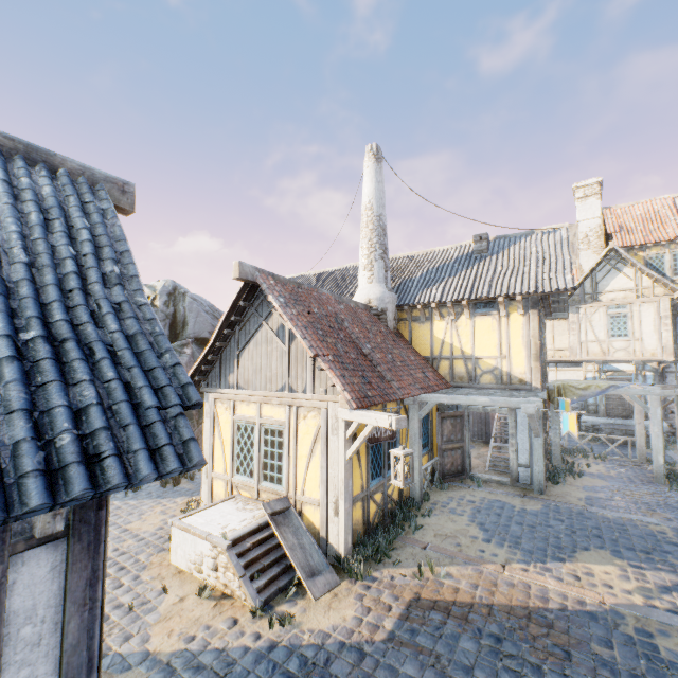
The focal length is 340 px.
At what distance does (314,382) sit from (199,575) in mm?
3889

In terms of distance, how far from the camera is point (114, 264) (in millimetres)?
3391

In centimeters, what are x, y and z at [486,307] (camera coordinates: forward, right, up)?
(1118, 487, 103)

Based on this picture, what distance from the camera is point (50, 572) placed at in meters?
2.52

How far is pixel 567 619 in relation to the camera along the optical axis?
4.99 meters

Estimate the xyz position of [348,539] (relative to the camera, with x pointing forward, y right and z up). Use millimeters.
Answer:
(6254, 166, -3703)

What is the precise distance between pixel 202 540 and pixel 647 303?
2156 centimetres

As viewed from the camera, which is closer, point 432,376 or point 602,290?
point 432,376

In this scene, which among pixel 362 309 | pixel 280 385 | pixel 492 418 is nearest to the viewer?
pixel 280 385

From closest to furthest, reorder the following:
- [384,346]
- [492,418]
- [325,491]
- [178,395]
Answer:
[178,395], [325,491], [384,346], [492,418]

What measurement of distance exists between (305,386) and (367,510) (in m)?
2.96

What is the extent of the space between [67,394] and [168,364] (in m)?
0.83

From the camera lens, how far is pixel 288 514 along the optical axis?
6.72 meters

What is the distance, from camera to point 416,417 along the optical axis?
29.9 feet

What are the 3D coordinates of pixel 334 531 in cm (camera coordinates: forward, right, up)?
(639, -9, -362)

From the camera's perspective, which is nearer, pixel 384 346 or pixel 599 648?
pixel 599 648

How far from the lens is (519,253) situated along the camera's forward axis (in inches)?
478

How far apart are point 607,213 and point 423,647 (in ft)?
78.6

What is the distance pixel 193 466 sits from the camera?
8.22ft

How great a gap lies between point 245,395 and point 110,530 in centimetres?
421

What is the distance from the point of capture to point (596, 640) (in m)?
4.61

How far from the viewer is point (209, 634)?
4695 millimetres

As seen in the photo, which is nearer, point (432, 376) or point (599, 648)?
point (599, 648)
